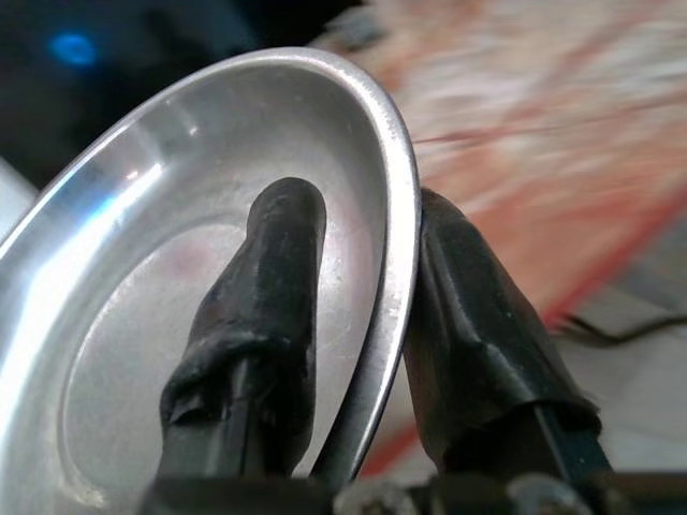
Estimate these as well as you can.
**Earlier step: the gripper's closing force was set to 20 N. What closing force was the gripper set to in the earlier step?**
The gripper's closing force was set to 20 N.

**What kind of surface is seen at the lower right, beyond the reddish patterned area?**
A pale, light-grey floor

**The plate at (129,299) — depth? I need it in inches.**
Its depth is about 6.8 in.

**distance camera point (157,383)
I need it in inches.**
It's about 5.5 in away.

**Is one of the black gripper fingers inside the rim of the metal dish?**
Yes, one is.

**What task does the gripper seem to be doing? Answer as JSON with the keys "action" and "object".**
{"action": "gripping by the rim", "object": "shiny metal dish"}

